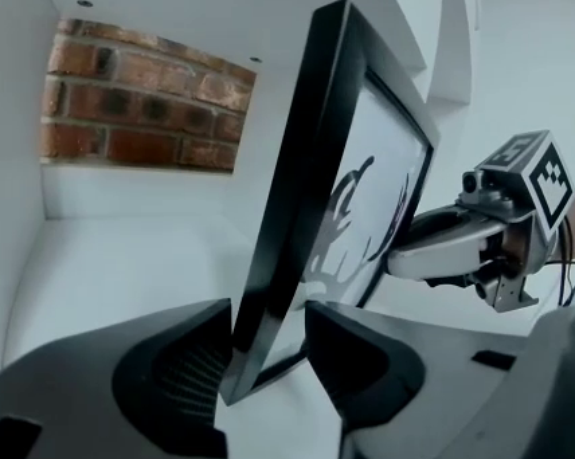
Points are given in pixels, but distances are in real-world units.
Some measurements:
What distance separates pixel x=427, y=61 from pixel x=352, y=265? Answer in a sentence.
Pixel x=352, y=265 lies at a distance from pixel x=427, y=61 of about 0.156 meters.
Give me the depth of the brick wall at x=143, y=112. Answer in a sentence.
From the viewpoint of this photo, the brick wall at x=143, y=112 is 0.229 meters away.
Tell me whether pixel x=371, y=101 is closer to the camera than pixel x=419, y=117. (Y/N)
Y.
